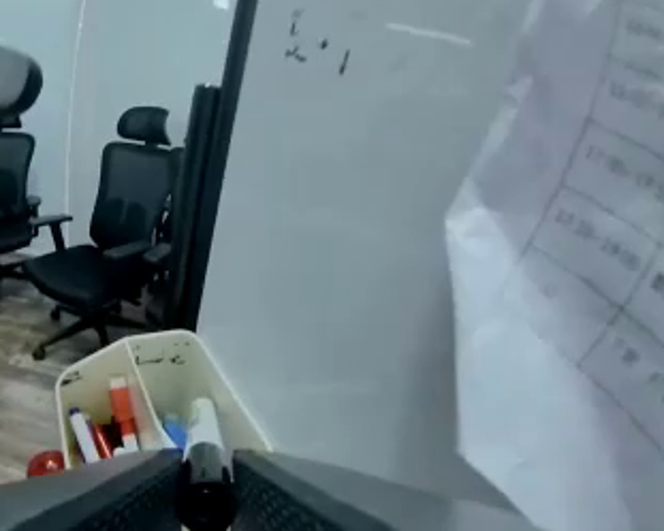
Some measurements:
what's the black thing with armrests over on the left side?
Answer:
an office chair
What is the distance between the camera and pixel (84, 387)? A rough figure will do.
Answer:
In this image, the depth of pixel (84, 387) is roughly 6 inches.
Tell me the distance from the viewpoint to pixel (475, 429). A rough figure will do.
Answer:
The picture puts pixel (475, 429) at a depth of 3 inches.
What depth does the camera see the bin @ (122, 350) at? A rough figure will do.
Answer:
The bin @ (122, 350) has a depth from the camera of 7 inches.
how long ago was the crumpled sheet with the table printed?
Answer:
can't tell from the photo
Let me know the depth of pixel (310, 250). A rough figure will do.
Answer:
From the viewpoint of this photo, pixel (310, 250) is 6 inches away.
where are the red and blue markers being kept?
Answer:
in the cream divided container
